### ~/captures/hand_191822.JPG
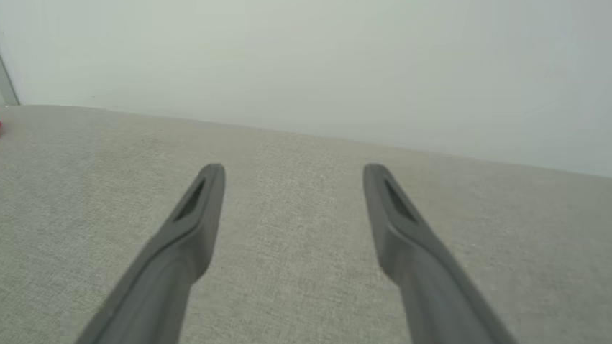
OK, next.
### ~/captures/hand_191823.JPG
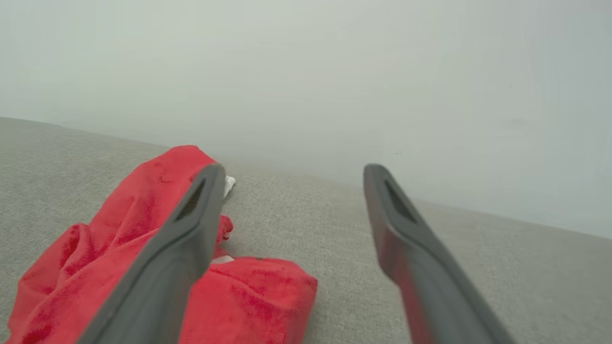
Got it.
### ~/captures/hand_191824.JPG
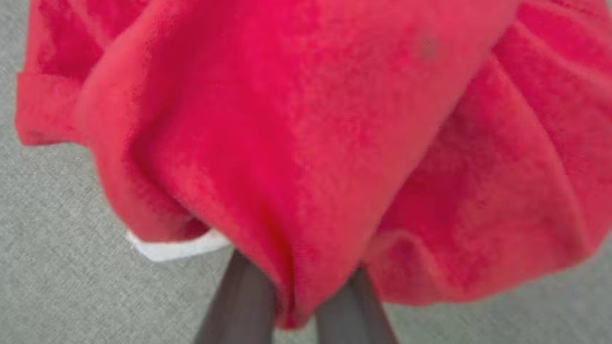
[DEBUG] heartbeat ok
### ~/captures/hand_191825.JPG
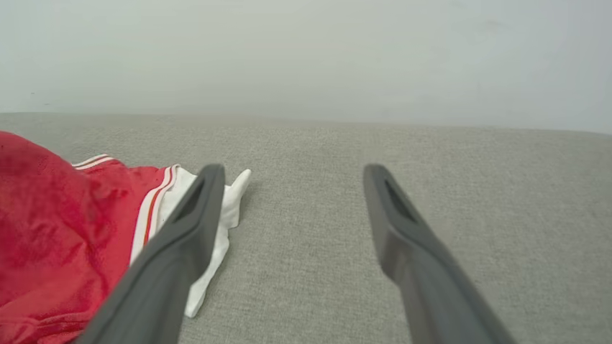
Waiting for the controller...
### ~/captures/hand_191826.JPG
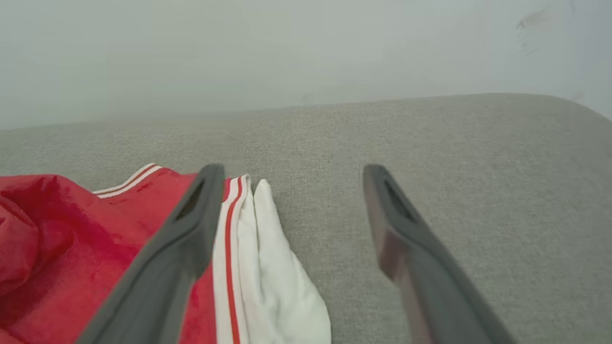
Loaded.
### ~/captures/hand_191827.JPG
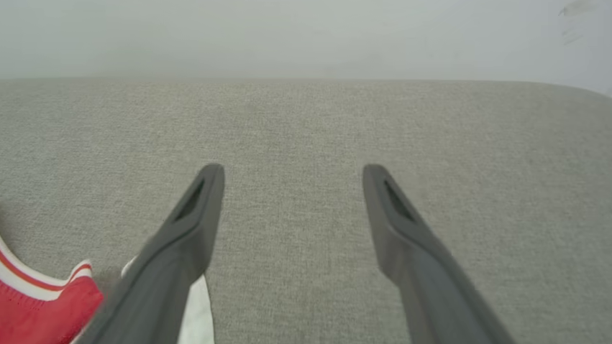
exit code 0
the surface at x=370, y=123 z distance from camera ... 31.8cm.
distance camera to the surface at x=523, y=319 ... 19.4cm.
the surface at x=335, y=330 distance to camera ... 18.8cm.
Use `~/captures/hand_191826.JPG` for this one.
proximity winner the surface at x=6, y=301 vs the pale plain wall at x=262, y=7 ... The surface at x=6, y=301.
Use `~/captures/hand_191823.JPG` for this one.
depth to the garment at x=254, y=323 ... 17.6cm.
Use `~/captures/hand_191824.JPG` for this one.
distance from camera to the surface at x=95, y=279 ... 13.1cm.
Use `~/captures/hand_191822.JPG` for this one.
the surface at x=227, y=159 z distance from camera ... 38.8cm.
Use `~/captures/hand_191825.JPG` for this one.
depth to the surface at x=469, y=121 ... 60.2cm.
